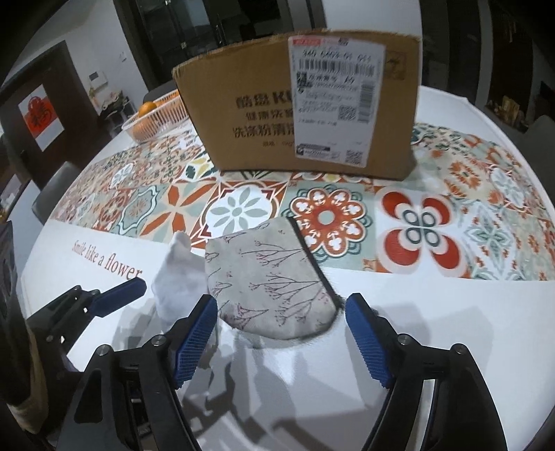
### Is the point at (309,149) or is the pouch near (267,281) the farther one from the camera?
the point at (309,149)

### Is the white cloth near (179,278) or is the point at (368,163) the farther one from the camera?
the point at (368,163)

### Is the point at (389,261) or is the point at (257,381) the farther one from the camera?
the point at (389,261)

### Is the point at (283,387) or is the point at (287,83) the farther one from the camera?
the point at (287,83)

